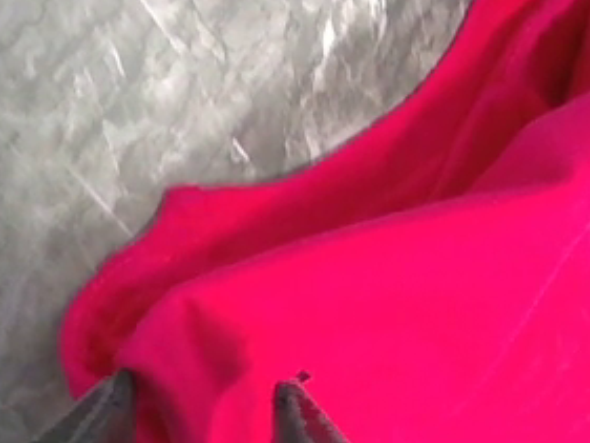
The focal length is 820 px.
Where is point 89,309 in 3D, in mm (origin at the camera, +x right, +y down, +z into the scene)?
(-43, 18, 167)

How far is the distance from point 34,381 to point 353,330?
2.69 inches

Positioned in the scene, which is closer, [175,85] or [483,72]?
[175,85]

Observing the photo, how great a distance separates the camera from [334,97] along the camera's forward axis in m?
0.220

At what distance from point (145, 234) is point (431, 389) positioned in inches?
3.00

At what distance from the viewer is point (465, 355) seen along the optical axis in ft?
0.623

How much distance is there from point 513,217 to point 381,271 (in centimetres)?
2.9

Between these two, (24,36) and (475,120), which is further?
(475,120)

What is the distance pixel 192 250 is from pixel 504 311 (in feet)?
0.231

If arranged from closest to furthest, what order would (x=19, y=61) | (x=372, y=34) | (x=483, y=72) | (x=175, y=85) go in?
1. (x=19, y=61)
2. (x=175, y=85)
3. (x=372, y=34)
4. (x=483, y=72)

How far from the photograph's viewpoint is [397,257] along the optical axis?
0.175 metres

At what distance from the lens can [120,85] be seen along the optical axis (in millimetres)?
178

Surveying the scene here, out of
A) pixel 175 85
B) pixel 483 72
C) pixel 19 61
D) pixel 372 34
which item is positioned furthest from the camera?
pixel 483 72

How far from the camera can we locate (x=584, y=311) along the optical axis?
25.1 cm

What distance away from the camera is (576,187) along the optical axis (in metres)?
0.176

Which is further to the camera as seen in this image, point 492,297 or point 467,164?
point 467,164

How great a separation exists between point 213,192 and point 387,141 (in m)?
0.061

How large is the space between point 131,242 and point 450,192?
0.096m

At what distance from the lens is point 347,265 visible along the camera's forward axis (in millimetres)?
173

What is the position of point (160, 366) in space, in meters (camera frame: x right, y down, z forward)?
(-0.026, 0.028, 0.158)

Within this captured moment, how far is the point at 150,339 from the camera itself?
158mm

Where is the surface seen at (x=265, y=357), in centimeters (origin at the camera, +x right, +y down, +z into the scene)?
(-0.6, 2.8, 16.6)

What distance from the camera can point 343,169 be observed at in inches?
8.51
